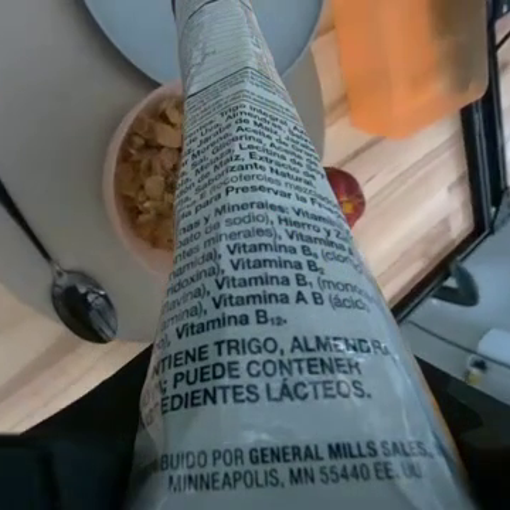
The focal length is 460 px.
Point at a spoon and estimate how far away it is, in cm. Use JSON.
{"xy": [82, 305], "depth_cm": 38.6}
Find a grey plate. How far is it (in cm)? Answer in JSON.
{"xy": [136, 21], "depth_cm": 37.5}
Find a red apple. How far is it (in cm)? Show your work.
Pixel: (344, 184)
Edges: (338, 169), (359, 217)
Size in the image = √((359 - 338)² + (217 - 169)²) = 52 px
Real size ≈ 5.3 cm
Distance = focal length · real size / size in the image = 460 · 5.3 / 52 = 46.9 cm
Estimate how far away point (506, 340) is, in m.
2.787
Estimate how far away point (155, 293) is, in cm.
44.8
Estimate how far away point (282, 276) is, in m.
0.059
